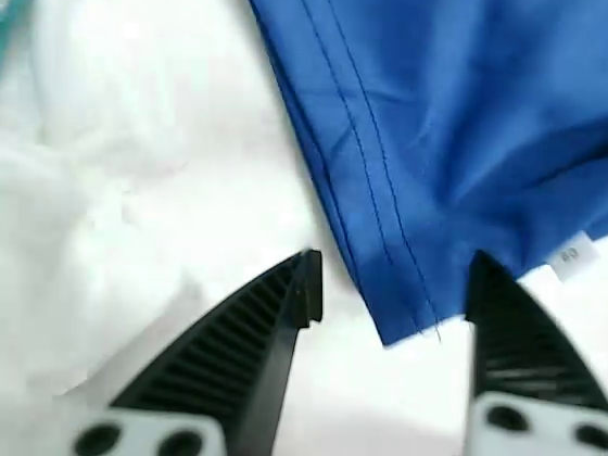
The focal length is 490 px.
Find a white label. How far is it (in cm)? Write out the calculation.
Pixel: (578, 252)
Edges: (554, 269), (593, 243)
Span in pixels = sqrt((593 - 554)^2 + (269 - 243)^2) = 47 px
Real span: about 1.6 cm
Depth = focal length * real span / span in pixels = 490 * 1.6 / 47 = 16.7 cm
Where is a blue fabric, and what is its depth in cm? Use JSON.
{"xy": [489, 89], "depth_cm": 15.0}
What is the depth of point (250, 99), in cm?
15.3
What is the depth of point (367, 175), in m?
0.156
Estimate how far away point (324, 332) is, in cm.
19.0
